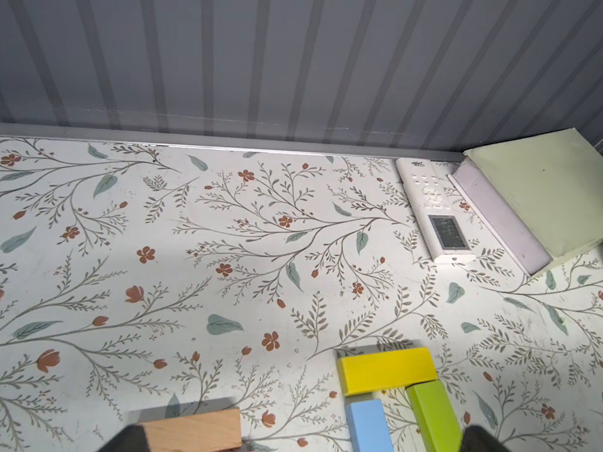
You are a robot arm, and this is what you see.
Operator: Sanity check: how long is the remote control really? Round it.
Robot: 15 cm
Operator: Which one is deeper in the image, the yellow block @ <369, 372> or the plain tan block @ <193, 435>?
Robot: the yellow block
